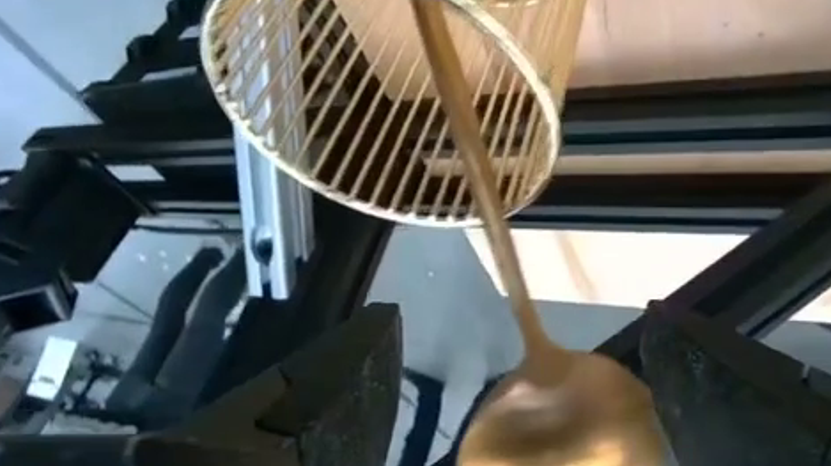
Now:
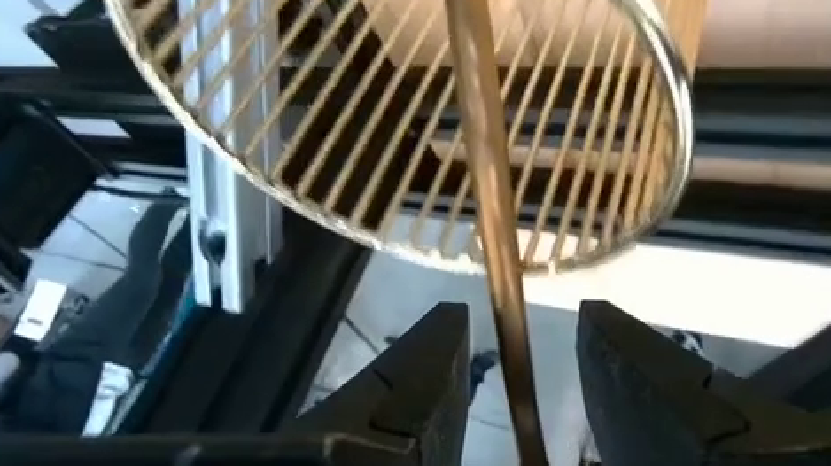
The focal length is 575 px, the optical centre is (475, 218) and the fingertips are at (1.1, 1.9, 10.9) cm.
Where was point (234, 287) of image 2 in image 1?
[281, 279]
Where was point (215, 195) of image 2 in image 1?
[263, 209]
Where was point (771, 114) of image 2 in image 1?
[680, 116]
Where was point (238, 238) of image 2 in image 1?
[282, 240]
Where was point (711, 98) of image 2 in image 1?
[626, 108]
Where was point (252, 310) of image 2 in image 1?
[296, 296]
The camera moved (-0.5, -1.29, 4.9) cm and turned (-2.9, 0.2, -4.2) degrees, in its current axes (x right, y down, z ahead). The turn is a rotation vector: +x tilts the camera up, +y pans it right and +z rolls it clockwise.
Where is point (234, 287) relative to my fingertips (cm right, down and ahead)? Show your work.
Same point in image 1: (281, 279)
Lens distortion: small
Corrected for the turn = (281, 279) rotated by (2.9, -0.2, 4.2) degrees = (277, 235)
Parallax in y = 235 - 287 = -52 px
Pixels from centre = 235 - 218 = 17 px
Depth = (focal length × move down - pixels from centre × move ahead) / parallax = (575 × (-1.29) - 17 × 4.9) / (-52) = (-741.75 - 83.3) / (-52) = -825.05 / (-52) = 15.9 cm
Right of the camera = (x - centre x) × depth / focal length = (234 - 475) × 15.9 / 575 = -6.7 cm
Down from the camera = (y - centre y) × depth / focal length = (287 - 218) × 15.9 / 575 = 1.9 cm
From the fingertips = (right, down, depth) - fingertips = (-6.7, 1.9, 15.9) - (1.1, 1.9, 10.9) = (-7.8, 0.0, 5.0) cm
Would closing now pinch that exact spot? no
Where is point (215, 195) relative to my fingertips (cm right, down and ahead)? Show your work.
Same point in image 1: (263, 209)
Lens distortion: small
Corrected for the turn = (263, 209) rotated by (2.9, -0.2, 4.2) degrees = (262, 164)
Parallax in x = 262 - 215 = 47 px
Pixels from centre = 262 - 475 = -213 px
Depth = (focal length × move right - pixels from centre × move ahead) / parallax = (575 × (-0.5) - (-213) × 4.9) / 47 = (-287.5 - (-1043.7)) / 47 = 756.2 / 47 = 16.1 cm
Right of the camera = (x - centre x) × depth / focal length = (215 - 475) × 16.1 / 575 = -7.3 cm
Down from the camera = (y - centre y) × depth / focal length = (195 - 218) × 16.1 / 575 = -0.6 cm
From the fingertips = (right, down, depth) - fingertips = (-7.3, -0.6, 16.1) - (1.1, 1.9, 10.9) = (-8.4, -2.5, 5.2) cm
Would closing now pinch that exact spot? no
